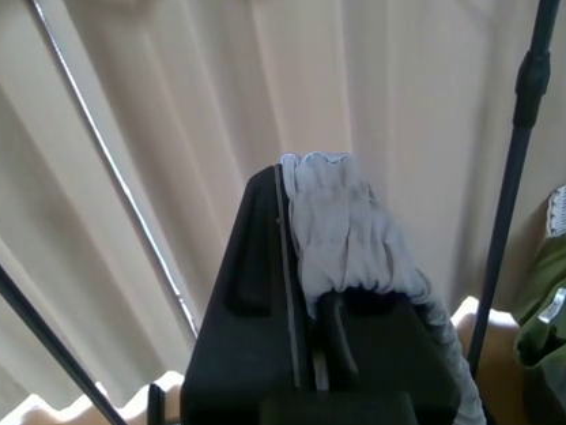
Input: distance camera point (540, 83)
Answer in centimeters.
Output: From the viewpoint of this photo, point (540, 83) is 56 cm away.
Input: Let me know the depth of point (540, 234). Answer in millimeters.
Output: From where the picture was taken, point (540, 234) is about 1025 mm away.
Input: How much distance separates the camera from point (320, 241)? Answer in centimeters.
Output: Point (320, 241) appears at a camera distance of 10 cm.
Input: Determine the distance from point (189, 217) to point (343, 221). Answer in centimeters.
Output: The 3D distance between point (189, 217) and point (343, 221) comes to 77 cm.
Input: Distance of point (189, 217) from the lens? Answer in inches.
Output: The distance between the lens and point (189, 217) is 33 in.
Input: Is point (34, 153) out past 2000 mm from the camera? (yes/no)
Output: no
